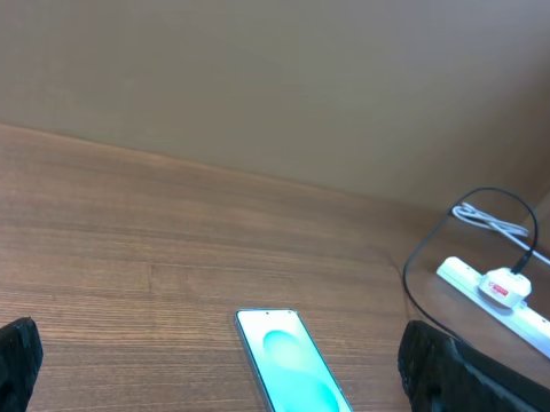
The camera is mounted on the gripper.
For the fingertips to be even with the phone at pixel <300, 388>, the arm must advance 136 mm.
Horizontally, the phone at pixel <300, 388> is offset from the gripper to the right.
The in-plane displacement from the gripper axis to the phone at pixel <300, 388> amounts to 62 mm to the right and 194 mm down.
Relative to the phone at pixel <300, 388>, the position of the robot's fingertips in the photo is higher.
